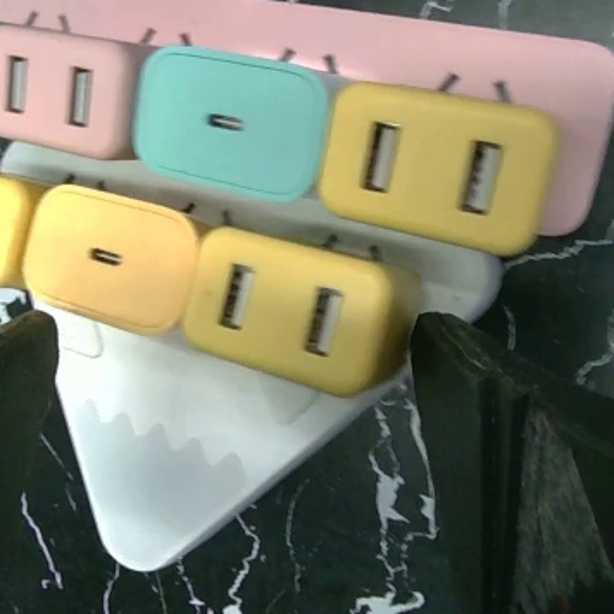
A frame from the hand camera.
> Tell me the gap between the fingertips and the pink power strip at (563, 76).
about 89 millimetres
